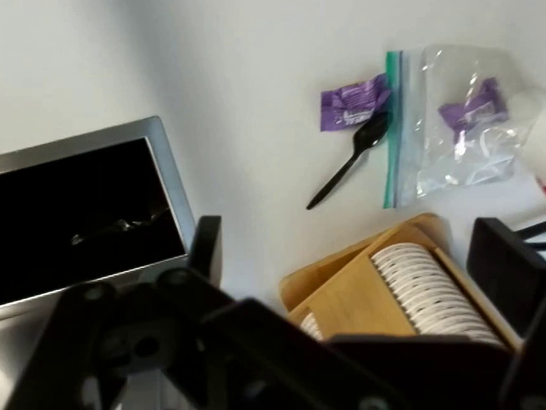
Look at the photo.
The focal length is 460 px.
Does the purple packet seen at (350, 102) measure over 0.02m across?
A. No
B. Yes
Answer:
B
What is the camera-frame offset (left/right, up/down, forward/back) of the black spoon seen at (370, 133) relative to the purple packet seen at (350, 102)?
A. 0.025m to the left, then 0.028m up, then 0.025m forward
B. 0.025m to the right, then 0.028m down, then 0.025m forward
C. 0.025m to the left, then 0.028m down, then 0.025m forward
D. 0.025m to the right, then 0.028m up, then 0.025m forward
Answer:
B
